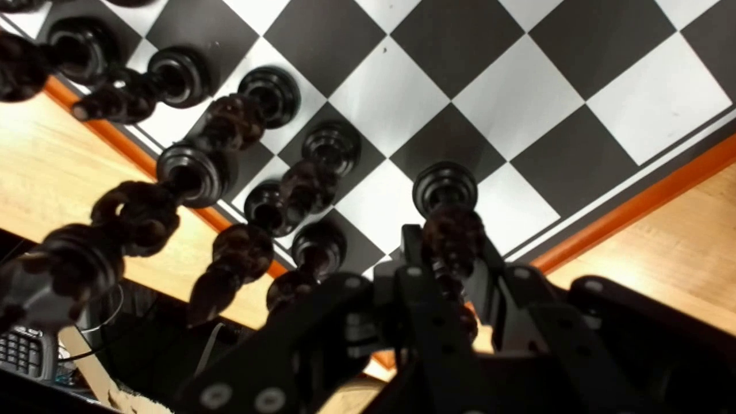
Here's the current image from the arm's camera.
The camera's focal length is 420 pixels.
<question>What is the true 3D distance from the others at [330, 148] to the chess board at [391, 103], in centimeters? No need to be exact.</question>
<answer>As the crow flies, the others at [330, 148] to the chess board at [391, 103] is 3 cm.</answer>
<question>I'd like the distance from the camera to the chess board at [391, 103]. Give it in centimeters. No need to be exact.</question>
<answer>The depth of the chess board at [391, 103] is 19 cm.</answer>
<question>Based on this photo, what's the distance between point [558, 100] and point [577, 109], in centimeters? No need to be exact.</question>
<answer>From point [558, 100] to point [577, 109] it is 1 cm.</answer>
